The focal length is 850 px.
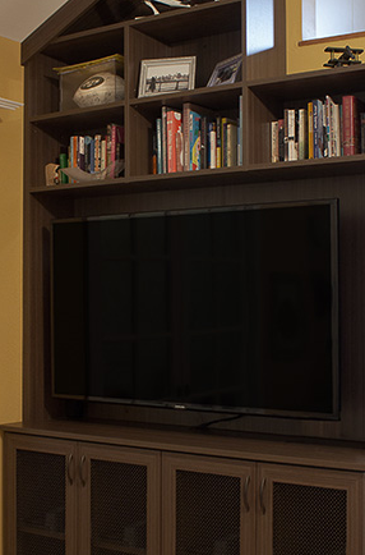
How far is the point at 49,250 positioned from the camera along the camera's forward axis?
378cm

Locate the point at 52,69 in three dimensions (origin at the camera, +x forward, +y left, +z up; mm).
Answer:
(3757, 569, 907)

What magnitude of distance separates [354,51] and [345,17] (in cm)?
83

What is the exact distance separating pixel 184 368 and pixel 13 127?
51.2 inches

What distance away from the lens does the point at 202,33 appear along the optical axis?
3.45m

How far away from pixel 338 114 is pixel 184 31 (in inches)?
32.2

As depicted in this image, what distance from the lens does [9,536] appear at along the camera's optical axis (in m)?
3.52

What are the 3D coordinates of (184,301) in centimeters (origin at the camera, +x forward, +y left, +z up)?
(328, -1, -9)

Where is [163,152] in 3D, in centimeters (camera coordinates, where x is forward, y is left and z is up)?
(332, 7, 48)

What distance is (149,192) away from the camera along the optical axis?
11.8 feet

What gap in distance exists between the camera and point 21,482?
351 cm

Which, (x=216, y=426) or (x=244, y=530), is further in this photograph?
(x=216, y=426)

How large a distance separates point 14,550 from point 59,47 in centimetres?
214

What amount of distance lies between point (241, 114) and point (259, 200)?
0.38 m

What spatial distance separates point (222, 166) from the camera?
10.4 feet

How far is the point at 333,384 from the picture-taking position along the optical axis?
292 centimetres

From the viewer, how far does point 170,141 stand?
10.8 feet

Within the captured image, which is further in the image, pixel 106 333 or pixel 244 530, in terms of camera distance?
pixel 106 333

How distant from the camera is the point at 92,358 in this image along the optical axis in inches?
139

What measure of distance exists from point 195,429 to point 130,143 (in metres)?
1.16
